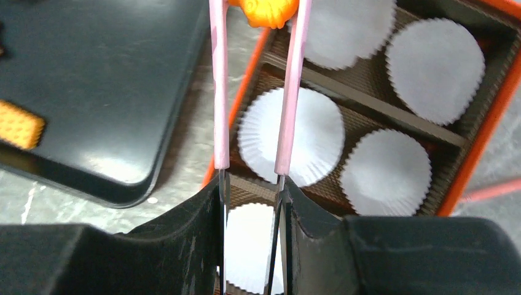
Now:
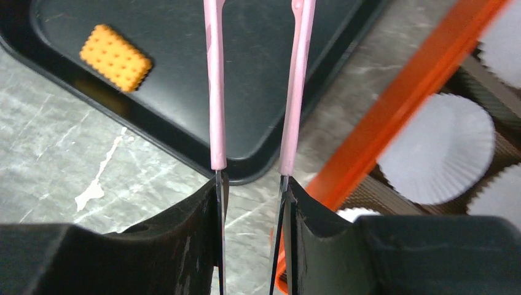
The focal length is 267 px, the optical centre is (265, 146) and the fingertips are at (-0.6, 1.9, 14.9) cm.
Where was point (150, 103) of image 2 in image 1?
[53, 154]
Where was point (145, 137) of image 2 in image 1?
[54, 184]
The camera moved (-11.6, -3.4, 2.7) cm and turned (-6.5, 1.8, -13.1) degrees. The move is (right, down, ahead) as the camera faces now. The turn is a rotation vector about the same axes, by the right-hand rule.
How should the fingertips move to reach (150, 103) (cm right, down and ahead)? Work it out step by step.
Same point in image 1: (53, 154)
Lens distortion: small
Corrected for the turn = (53, 154) rotated by (6.5, -1.8, 13.1) degrees = (43, 72)
Shift in x = 43 - 150 = -107 px
Pixels from centre = 43 - 265 = -222 px
Depth = (focal length * move right - pixels from centre * move ahead) / shift = (267 * (-11.6) - (-222) * 2.7) / (-107) = (-3097.2 - (-599.4)) / (-107) = -2497.8 / (-107) = 23.3 cm
Right of the camera = (x - centre x) * depth / focal length = (150 - 265) * 23.3 / 267 = -10.0 cm
Down from the camera = (y - centre y) * depth / focal length = (103 - 146) * 23.3 / 267 = -3.8 cm
From the fingertips = (right, down, depth) - fingertips = (-10.0, -3.8, 23.3) - (-0.6, 1.9, 14.9) = (-9.4, -5.7, 8.4) cm
Between the fingers? no
